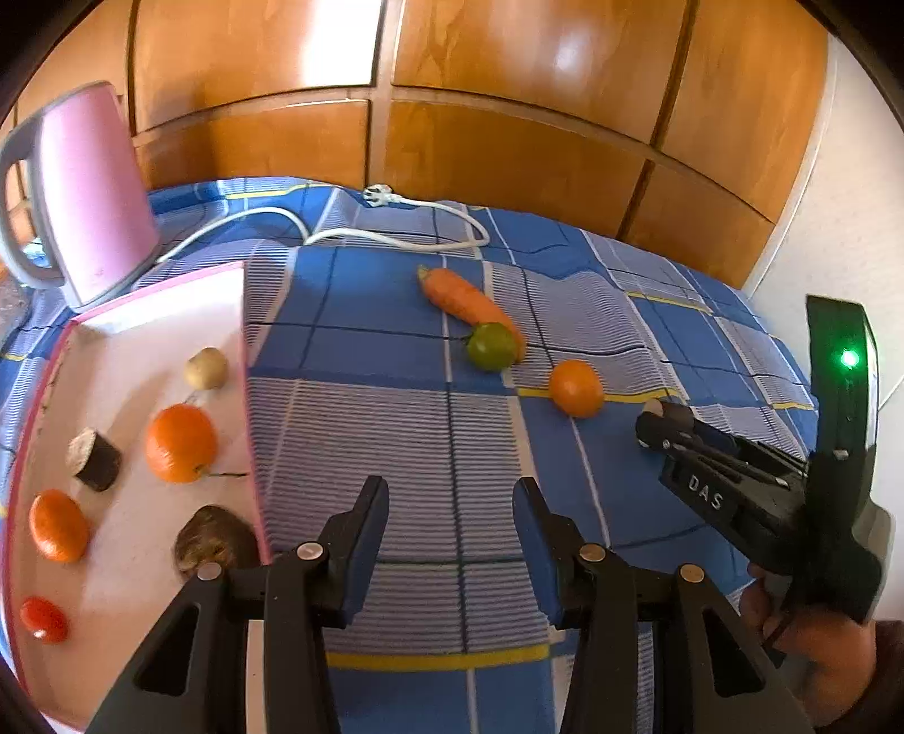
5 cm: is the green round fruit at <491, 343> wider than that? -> no
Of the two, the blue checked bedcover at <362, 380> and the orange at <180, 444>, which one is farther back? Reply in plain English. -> Between the blue checked bedcover at <362, 380> and the orange at <180, 444>, the object deeper in the scene is the blue checked bedcover.
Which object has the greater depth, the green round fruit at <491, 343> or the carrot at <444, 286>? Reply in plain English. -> From the camera's viewpoint, the farther of the green round fruit at <491, 343> and the carrot at <444, 286> is the carrot.
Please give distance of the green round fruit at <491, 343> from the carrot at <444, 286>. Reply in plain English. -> From the green round fruit at <491, 343> to the carrot at <444, 286> it is 6.8 cm.
